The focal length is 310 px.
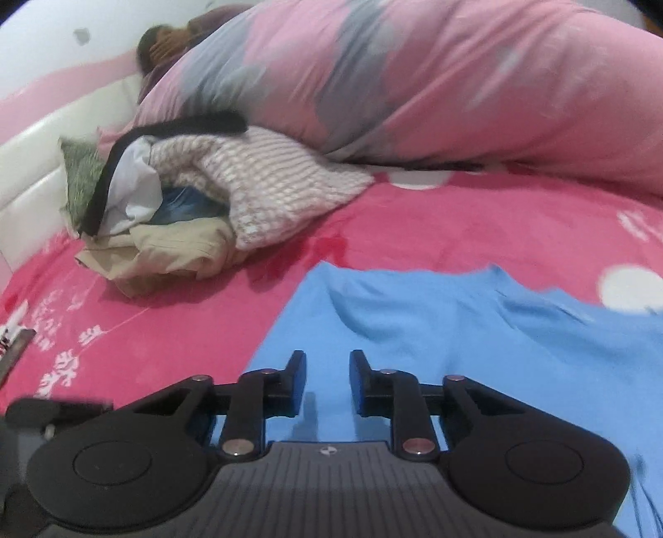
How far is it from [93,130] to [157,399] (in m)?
1.085

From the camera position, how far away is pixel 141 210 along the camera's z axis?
1.002ft

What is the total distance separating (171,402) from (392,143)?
430 millimetres

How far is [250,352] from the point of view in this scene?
0.823 ft

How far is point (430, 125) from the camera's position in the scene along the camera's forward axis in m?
0.356

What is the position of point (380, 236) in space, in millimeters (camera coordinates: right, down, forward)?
(57, -55, 342)

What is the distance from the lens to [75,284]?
44.3 centimetres

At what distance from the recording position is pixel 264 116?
0.408 m

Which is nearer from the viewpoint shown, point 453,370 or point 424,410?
point 424,410

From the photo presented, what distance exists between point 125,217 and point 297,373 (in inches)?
12.99

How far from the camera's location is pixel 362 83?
1.122 feet

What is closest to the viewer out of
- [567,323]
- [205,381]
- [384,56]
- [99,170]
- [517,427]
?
[517,427]

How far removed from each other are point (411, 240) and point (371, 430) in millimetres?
211

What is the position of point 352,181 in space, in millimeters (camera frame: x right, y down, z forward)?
(33, -152, 436)

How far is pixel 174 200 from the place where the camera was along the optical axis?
324 mm

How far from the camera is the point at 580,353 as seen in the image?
168 mm

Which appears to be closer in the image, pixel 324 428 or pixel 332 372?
pixel 324 428

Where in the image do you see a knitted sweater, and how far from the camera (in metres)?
(269, 190), 0.299 metres
